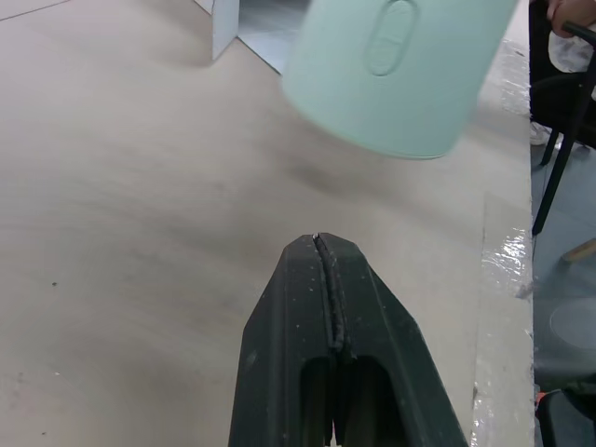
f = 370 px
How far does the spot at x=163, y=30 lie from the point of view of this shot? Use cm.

29.5 centimetres

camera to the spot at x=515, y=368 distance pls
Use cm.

16.7 centimetres

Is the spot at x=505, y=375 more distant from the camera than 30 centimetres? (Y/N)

N

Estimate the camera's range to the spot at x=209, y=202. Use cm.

18.5 centimetres

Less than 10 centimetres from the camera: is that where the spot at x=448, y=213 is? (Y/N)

N

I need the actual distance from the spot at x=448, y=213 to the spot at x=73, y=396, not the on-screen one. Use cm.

20.6 centimetres

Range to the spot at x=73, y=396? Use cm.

11.8 centimetres

